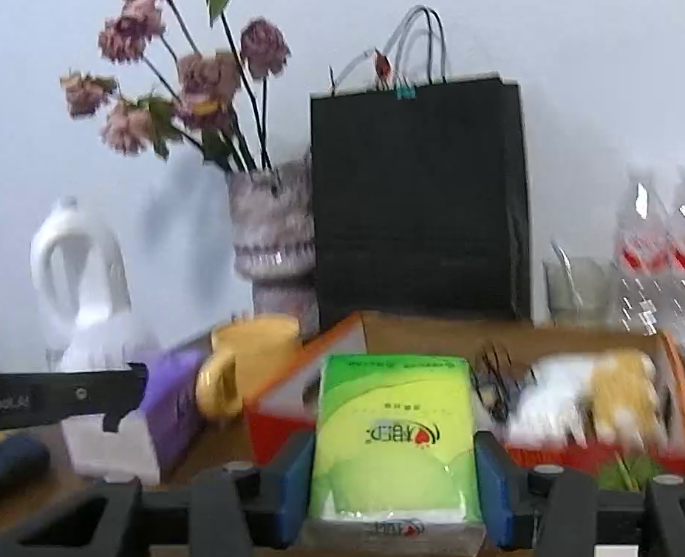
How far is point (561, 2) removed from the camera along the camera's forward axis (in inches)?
22.60

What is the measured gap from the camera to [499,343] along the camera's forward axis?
0.541 metres

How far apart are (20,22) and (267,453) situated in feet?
4.449

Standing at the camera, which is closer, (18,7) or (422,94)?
(422,94)

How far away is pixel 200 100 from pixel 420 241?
30.8cm

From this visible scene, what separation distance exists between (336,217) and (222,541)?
2.017ft

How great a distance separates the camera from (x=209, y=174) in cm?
91.8

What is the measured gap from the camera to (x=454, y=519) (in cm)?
10.9

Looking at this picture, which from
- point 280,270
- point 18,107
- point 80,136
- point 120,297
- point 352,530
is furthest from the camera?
point 18,107

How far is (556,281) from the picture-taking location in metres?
0.637

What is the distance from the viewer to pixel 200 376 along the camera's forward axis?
1.674 ft

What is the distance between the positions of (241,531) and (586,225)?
0.646 m

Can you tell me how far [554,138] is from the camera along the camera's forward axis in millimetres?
622

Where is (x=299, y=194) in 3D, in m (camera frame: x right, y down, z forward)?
(-0.057, -0.111, 0.722)

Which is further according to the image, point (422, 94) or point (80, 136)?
point (80, 136)

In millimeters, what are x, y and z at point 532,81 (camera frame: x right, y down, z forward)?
(228, -246, 619)

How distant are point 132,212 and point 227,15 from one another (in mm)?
437

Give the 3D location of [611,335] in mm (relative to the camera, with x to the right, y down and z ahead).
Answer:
(259, 53, 485)

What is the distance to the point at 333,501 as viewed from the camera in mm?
116

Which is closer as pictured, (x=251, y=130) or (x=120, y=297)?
(x=120, y=297)

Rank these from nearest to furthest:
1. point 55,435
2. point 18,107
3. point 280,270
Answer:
point 55,435 < point 280,270 < point 18,107

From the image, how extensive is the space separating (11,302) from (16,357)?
19.4cm

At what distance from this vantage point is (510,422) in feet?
1.404
